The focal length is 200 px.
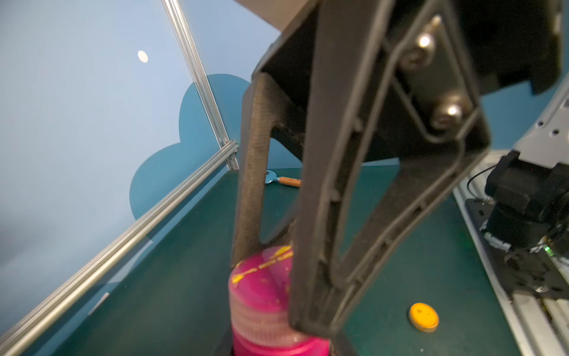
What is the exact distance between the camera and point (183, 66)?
60.0 centimetres

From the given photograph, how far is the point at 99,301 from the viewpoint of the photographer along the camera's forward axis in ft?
1.418

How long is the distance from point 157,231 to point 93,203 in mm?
148

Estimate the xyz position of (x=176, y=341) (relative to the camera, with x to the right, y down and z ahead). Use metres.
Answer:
(-0.175, 0.230, 0.334)

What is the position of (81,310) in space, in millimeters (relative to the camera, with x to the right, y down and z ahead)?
(-403, 218, 400)

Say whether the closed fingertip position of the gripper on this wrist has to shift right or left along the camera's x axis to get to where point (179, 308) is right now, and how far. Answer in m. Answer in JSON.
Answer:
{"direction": "left", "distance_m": 0.191}

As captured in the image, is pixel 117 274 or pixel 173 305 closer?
pixel 173 305

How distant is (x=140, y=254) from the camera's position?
50.0 cm

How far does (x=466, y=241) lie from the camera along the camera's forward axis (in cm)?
36.0

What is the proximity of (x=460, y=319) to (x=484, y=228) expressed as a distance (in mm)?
176

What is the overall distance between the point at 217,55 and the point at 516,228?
0.764 meters

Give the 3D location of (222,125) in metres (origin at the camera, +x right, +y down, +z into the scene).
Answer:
(-0.212, -0.230, 0.718)

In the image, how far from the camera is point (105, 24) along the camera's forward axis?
0.432 metres

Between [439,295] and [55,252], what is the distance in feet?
2.233

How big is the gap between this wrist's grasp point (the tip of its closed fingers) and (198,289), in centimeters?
37.1

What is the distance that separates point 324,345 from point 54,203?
54.2cm

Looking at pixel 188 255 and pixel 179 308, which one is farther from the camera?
pixel 188 255

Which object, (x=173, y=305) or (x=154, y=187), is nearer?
(x=173, y=305)

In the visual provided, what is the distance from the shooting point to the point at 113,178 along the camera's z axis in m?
0.461

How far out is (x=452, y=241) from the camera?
0.365 metres

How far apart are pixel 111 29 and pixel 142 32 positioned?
72 mm

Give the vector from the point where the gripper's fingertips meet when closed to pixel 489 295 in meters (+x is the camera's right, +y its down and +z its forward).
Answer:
(0.306, 0.087, 0.195)

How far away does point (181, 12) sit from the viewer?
1.835 feet

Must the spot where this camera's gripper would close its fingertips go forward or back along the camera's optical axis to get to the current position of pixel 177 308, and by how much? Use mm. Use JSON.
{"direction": "forward", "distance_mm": 282}

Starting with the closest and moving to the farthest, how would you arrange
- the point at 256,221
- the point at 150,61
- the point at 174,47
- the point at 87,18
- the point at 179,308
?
the point at 256,221 < the point at 179,308 < the point at 87,18 < the point at 150,61 < the point at 174,47

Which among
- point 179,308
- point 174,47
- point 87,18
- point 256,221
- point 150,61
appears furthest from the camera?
point 174,47

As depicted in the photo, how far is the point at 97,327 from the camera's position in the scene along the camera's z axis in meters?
0.386
